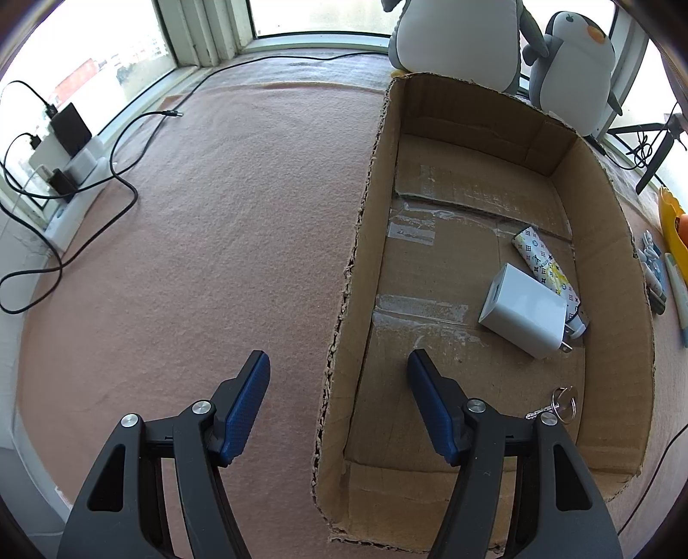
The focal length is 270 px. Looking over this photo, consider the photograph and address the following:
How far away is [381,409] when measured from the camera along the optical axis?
0.385ft

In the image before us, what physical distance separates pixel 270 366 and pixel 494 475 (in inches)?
4.54

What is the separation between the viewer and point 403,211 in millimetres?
161

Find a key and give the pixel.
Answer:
(563, 404)

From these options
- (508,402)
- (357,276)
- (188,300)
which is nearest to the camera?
(357,276)

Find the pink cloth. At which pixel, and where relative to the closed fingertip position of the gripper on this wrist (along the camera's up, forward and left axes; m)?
(207, 241), offset (0.065, 0.034, 0.090)

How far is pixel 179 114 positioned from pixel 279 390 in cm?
35.2

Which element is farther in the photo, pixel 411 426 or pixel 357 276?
pixel 411 426

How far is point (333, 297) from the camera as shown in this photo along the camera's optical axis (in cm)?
14.6

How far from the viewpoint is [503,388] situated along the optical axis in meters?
0.12

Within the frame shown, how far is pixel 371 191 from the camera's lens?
10.3cm

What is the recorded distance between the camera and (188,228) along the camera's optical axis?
0.558ft

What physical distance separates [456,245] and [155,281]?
0.20m

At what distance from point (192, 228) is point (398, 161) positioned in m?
0.16

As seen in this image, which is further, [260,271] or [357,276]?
[260,271]

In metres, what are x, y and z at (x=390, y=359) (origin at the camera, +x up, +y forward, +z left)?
(-0.037, 0.127, -0.026)

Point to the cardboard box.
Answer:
(357,275)

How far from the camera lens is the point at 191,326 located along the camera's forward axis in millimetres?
142

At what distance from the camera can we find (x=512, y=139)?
16.5 centimetres

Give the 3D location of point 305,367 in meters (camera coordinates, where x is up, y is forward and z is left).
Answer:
(-0.042, 0.132, 0.017)

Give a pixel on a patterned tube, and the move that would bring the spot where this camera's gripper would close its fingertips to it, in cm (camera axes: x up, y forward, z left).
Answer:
(544, 262), offset (4.9, 0.2, -13.4)
